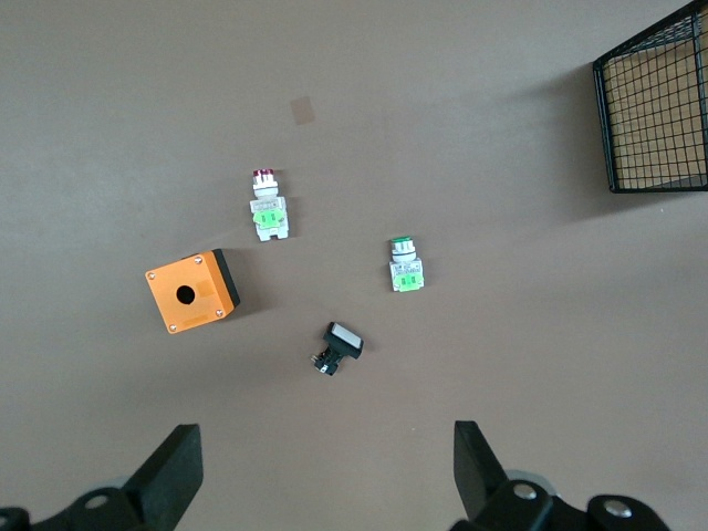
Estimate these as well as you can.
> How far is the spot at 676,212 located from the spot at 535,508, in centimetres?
They're about 57.3 centimetres apart.
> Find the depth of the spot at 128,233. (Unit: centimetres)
Approximately 53.9 centimetres.
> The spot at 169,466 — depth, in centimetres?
The depth is 12.4 centimetres.
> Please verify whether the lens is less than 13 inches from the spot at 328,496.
No.
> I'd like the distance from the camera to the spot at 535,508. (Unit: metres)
Depth: 0.098 metres.
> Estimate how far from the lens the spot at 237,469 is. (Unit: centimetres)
Roughly 59.5 centimetres.
